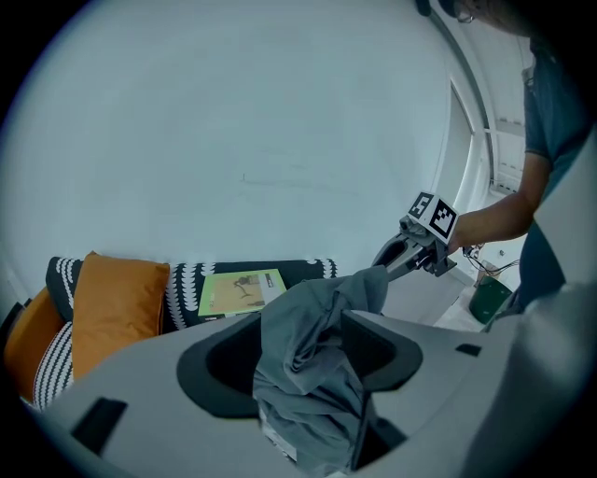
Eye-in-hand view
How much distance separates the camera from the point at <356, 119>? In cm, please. Roughly 39.8 centimeters from the viewpoint.
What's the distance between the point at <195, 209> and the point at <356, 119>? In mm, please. 633 millimeters or so.
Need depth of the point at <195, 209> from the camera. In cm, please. Close to 37.3 centimeters.
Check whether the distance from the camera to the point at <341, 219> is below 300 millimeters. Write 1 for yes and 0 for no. 0
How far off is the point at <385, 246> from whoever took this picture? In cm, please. Looks like 28.4 centimeters.
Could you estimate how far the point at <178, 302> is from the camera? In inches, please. It's about 14.7 inches away.
